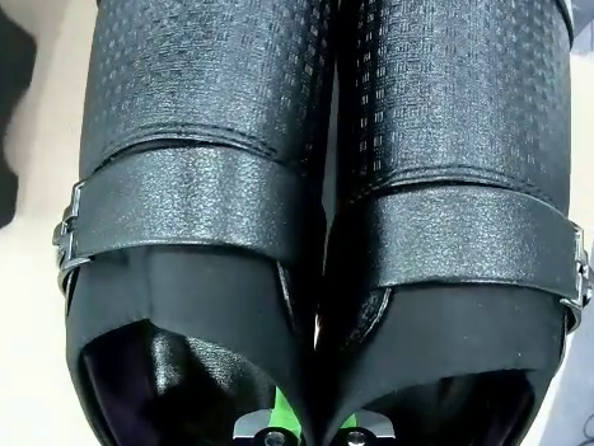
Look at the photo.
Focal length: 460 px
The distance from the camera to the point at (496, 135) is 10.9 centimetres.
Seen from the camera, the point at (214, 197) lies at a depth of 10.6 centimetres.
Looking through the camera, the point at (46, 238) is about 35.4 centimetres away.
From the viewpoint of this photo, the point at (576, 383) is 119.8 centimetres away.
The nearer to the camera, of the point at (415, 408) and the point at (18, 149), is the point at (415, 408).
Between the point at (576, 383) and the point at (214, 197), the distance is 150.0 centimetres.
From where the picture was taken, the point at (578, 108) is about 33.7 centimetres away.
Taking depth into account, the point at (46, 238) and the point at (415, 408) are 34.3 centimetres apart.
